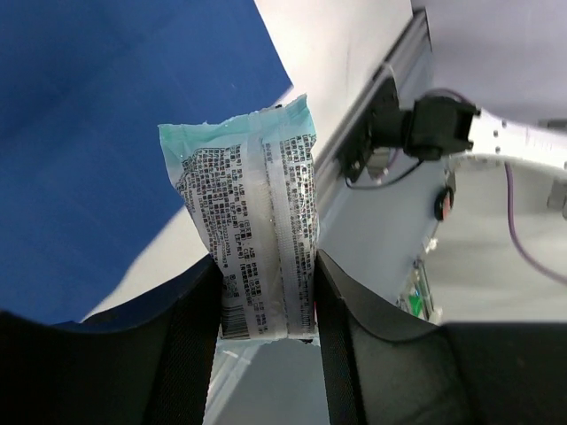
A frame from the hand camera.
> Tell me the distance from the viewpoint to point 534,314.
Estimated at 1435 millimeters.
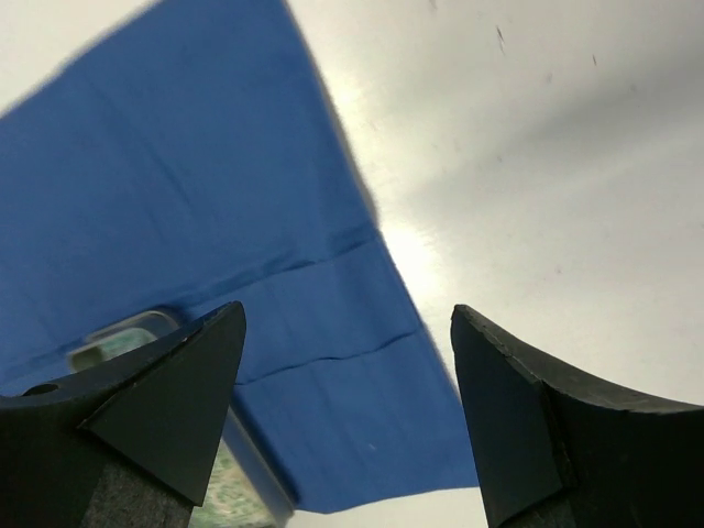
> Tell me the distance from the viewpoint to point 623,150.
Estimated at 208 millimeters.
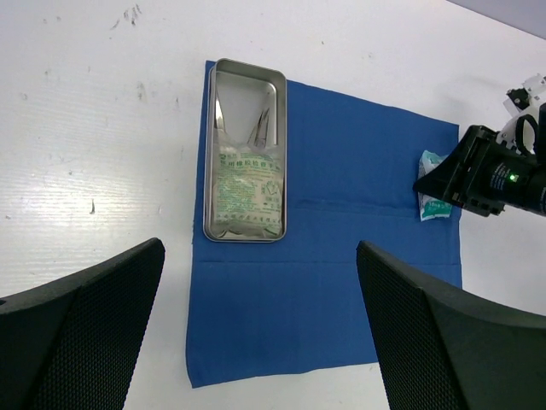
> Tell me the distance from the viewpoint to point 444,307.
Estimated at 78 millimeters.
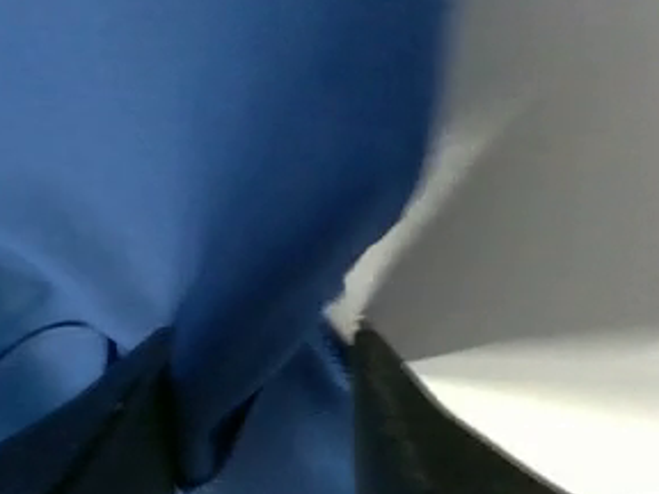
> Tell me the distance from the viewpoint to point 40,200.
Estimated at 137 millimeters.
